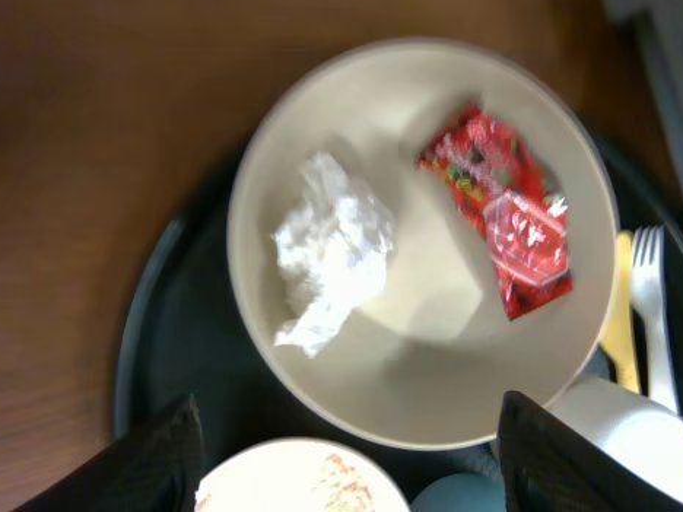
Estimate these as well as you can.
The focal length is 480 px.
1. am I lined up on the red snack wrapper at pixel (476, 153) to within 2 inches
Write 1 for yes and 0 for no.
0
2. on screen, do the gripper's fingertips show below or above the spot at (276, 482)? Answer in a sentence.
The gripper's fingertips appear above the spot at (276, 482) in the frame.
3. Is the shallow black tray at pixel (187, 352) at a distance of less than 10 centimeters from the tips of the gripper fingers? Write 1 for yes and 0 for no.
0
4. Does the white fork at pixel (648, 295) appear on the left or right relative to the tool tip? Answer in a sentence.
Measured against the claw, the white fork at pixel (648, 295) lies right.
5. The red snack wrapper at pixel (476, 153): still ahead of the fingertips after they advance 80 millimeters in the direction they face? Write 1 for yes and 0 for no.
1
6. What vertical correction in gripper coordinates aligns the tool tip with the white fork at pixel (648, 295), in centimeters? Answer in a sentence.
The up/down offset of the white fork at pixel (648, 295) from the tool axis, in the tool frame, is 8.8 centimeters down.
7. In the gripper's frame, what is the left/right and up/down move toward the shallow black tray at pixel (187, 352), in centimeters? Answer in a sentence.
The sideways and vertical offset from the gripper's axis to the shallow black tray at pixel (187, 352) is 8.9 centimeters to the left and 9.1 centimeters down.
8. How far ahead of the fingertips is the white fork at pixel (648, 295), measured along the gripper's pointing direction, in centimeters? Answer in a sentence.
Along the gripper's pointing direction, the white fork at pixel (648, 295) lies ahead of the fingertips by 19.1 centimeters.
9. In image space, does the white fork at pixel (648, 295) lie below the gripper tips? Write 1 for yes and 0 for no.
0.
